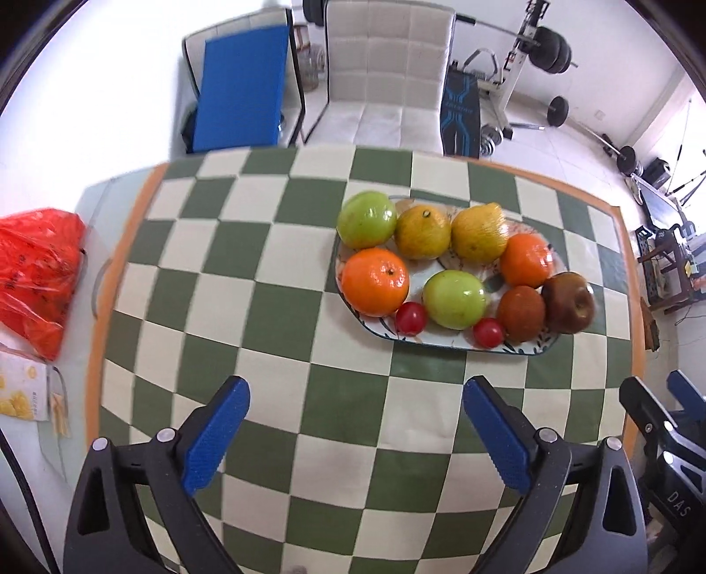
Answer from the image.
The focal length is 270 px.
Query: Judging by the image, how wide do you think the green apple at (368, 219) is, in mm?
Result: Approx. 53 millimeters.
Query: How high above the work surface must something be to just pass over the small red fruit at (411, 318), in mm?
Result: Approx. 38 millimeters.
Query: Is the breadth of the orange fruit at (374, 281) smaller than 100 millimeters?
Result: Yes.
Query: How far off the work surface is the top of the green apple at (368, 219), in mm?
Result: Approx. 68 millimeters.
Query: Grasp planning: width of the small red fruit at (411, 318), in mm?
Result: Approx. 29 millimeters.
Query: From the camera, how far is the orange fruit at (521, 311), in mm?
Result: Approx. 215 millimeters.
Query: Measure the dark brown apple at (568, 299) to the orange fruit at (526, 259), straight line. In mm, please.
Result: Approx. 59 millimeters.
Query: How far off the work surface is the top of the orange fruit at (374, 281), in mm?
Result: Approx. 60 millimeters.
